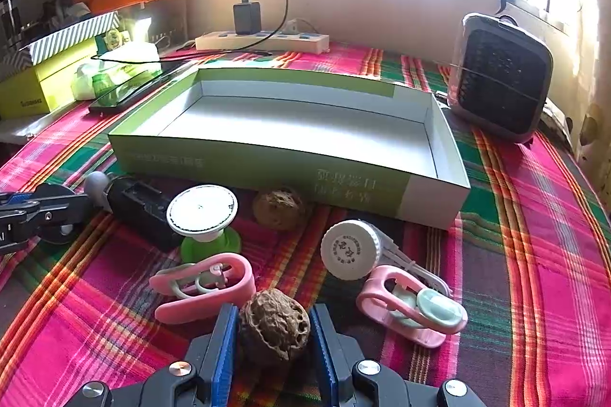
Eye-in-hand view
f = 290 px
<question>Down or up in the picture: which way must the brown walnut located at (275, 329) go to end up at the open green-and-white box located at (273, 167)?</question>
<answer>Up</answer>
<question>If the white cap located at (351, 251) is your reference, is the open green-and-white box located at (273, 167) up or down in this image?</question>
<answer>Up</answer>
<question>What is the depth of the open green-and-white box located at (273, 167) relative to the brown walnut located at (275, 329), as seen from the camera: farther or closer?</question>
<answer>Farther</answer>
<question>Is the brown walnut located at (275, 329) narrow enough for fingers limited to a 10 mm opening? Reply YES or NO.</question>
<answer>NO</answer>
